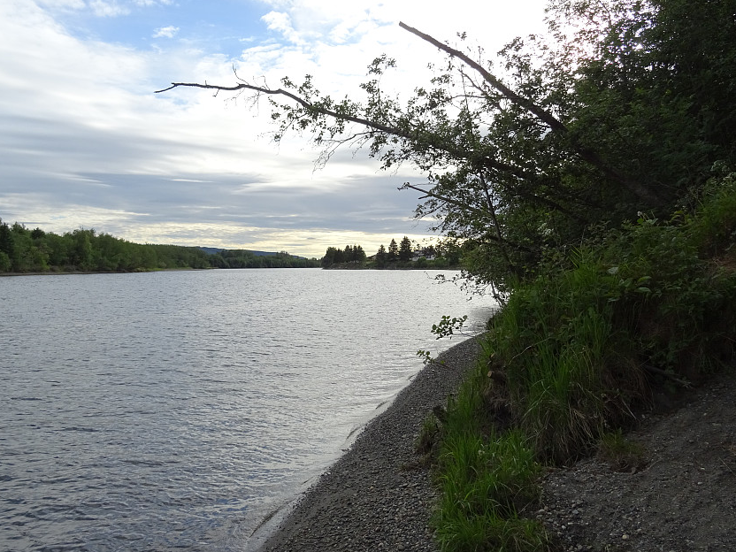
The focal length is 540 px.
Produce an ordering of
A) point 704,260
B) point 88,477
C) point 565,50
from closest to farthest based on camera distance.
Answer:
1. point 704,260
2. point 88,477
3. point 565,50

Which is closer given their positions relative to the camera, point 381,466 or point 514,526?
point 514,526

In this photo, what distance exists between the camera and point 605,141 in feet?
32.8

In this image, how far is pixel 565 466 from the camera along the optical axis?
18.1 ft

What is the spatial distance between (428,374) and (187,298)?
177ft

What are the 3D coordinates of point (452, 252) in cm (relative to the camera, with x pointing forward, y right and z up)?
(1209, 190, 52)

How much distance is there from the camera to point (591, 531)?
4.33 meters

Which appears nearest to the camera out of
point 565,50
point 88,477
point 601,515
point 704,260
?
point 601,515

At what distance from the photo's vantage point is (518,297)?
7448 mm

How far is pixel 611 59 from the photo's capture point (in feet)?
37.3

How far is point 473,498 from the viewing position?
508cm

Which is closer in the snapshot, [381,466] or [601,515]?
[601,515]

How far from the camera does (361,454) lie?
972cm

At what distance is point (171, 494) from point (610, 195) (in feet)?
33.0

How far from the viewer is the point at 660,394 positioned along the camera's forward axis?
5851 mm

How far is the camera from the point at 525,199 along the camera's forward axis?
11131 mm

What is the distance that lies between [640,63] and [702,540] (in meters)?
10.0

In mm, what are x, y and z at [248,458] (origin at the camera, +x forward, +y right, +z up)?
(11143, -2504, -3816)

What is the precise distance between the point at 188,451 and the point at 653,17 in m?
13.2

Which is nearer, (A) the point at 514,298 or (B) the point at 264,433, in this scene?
(A) the point at 514,298

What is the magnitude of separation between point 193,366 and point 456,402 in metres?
16.2

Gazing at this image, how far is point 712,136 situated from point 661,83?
150 cm

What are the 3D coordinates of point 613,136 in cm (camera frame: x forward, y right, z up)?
(986, 447, 254)
